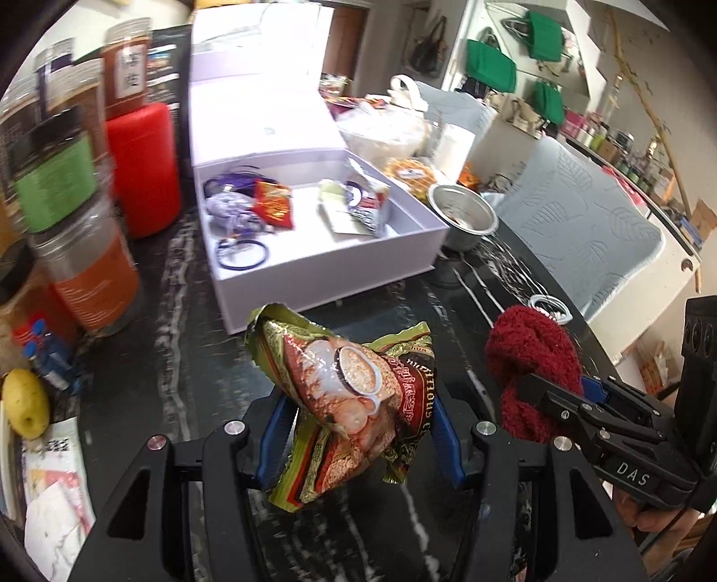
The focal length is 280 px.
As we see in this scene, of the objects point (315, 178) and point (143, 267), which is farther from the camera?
point (315, 178)

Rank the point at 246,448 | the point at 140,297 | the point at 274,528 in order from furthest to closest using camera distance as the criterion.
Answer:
the point at 140,297, the point at 274,528, the point at 246,448

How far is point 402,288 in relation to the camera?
273mm

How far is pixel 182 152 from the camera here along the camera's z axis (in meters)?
0.310

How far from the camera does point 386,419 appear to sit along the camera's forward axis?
0.083m

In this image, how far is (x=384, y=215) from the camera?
0.291 metres

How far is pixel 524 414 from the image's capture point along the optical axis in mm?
131

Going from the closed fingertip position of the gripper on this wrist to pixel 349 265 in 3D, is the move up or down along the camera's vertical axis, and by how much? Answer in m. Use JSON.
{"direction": "up", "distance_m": 0.066}

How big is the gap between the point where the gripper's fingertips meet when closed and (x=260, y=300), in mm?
104

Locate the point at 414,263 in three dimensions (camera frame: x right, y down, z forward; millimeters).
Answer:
(59, -41, 277)

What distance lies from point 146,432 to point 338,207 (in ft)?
0.988

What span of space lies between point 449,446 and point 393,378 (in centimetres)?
3.0

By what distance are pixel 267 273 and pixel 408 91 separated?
0.537 meters

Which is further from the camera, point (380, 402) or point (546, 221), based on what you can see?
point (546, 221)

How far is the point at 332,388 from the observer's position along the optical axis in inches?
3.09

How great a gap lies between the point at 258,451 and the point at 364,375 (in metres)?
0.041

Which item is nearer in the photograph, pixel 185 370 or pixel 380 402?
pixel 380 402

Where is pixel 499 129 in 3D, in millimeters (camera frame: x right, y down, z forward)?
(1201, -1467, 1750)

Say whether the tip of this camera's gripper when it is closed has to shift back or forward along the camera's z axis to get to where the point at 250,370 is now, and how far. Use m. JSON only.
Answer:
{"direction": "forward", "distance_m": 0.057}

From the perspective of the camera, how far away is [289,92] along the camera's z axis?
35.2 cm

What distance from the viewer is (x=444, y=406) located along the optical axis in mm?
90

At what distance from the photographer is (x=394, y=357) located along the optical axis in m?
0.109

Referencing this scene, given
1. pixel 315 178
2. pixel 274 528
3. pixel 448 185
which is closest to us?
pixel 274 528

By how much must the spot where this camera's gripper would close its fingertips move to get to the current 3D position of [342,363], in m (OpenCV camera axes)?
(-0.004, -0.016, -0.046)

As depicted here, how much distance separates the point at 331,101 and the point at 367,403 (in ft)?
2.030

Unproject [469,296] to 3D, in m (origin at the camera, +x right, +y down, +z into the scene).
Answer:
(0.124, -0.007, 0.286)

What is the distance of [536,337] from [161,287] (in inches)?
12.30
